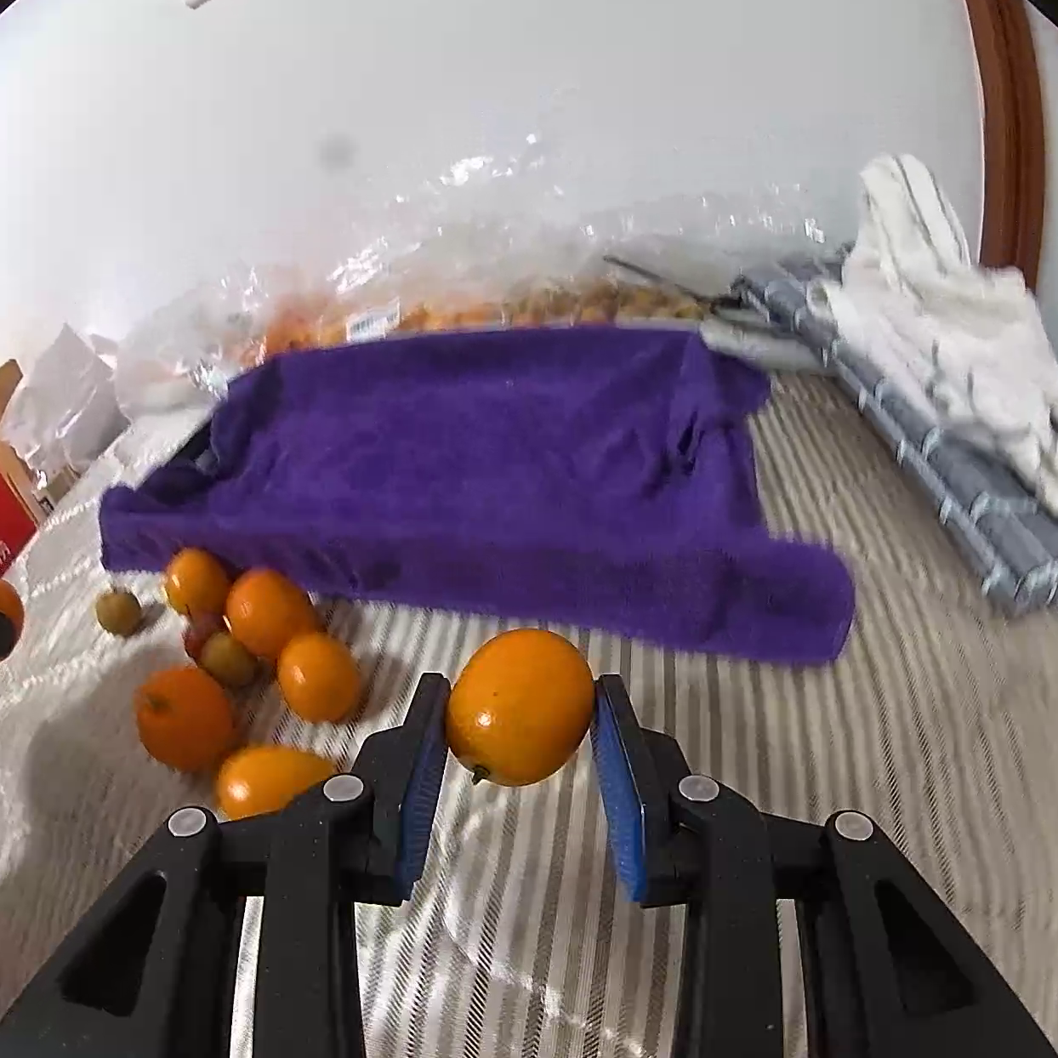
Operator: Between the smaller orange fruit seen at (519, 706) and the purple towel seen at (494, 470), what's the distance?
Robot: 0.180 m
Operator: check: width of the smaller orange fruit seen at (519, 706) < 0.07 m?
Robot: yes
Operator: I'd like the distance from the camera to the purple towel seen at (494, 470).
Robot: 0.267 m
